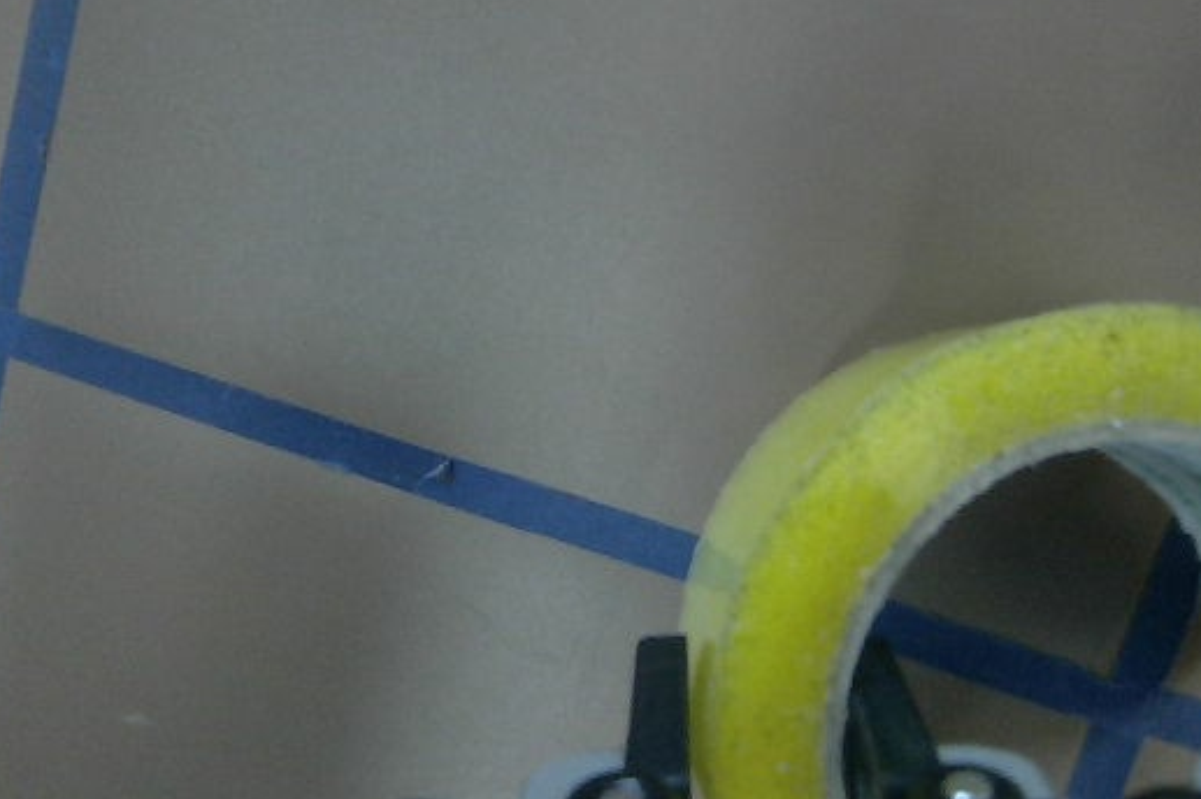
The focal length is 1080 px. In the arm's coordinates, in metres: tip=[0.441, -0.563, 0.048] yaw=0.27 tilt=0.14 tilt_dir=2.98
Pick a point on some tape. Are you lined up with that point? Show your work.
Tape: at (983, 435)
Spot straight below the gripper: (762, 704)
Gap right in the picture ≈ 0.030 m
Gap up in the picture ≈ 0.044 m
Picture right, in the arm's axes = (cos(yaw), sin(yaw)) = (cos(0.27), sin(0.27)) = (0.964, 0.267)
Picture up, in the arm's axes = (-sin(yaw), cos(yaw)) = (-0.267, 0.964)
Move = gap right × picture right + gap up × picture up = 0.030 × (0.964, 0.267) + 0.044 × (-0.267, 0.964) = (0.017, 0.050) m
Target = tip + move = (0.441, -0.563) + (0.017, 0.050) = (0.458, -0.513) m
Length of the move = √(0.017² + 0.050²) = 0.053 m
Lined up (within 0.02 m)? 0.053 ≥ 0.02, so no
